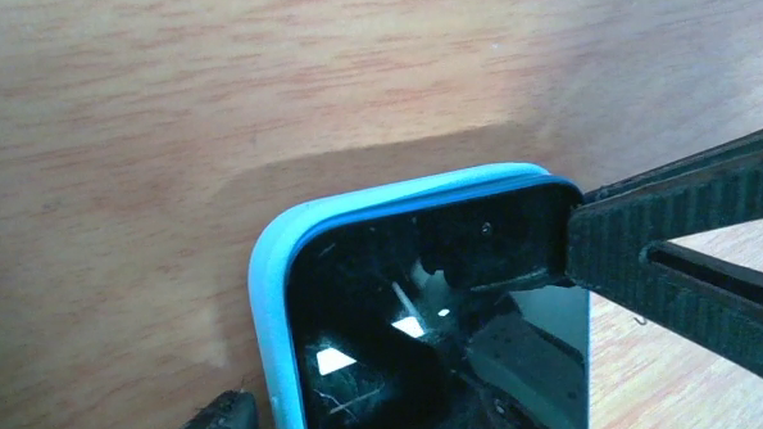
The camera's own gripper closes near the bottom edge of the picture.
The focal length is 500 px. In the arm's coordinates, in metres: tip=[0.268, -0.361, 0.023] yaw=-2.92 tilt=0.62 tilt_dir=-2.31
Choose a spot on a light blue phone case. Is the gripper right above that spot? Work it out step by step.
Light blue phone case: pixel (310, 218)
Where the gripper would land: (360, 417)
Error right in the image ≈ -0.009 m
Error up in the image ≈ 0.038 m
Image right, in the arm's axes = (cos(yaw), sin(yaw)) = (cos(-2.92), sin(-2.92)) = (-0.976, -0.220)
Image up, in the arm's axes = (-sin(yaw), cos(yaw)) = (0.220, -0.976)
Move = error right × image right + error up × image up = -0.009 × (-0.976, -0.220) + 0.038 × (0.220, -0.976) = (0.017, -0.035) m
New position = tip + move = (0.268, -0.361) + (0.017, -0.035) = (0.285, -0.396) m
Length of the move = √(0.017² + (-0.035)²) = 0.039 m
Lined up (within 0.02 m)? 0.039 ≥ 0.02, so no
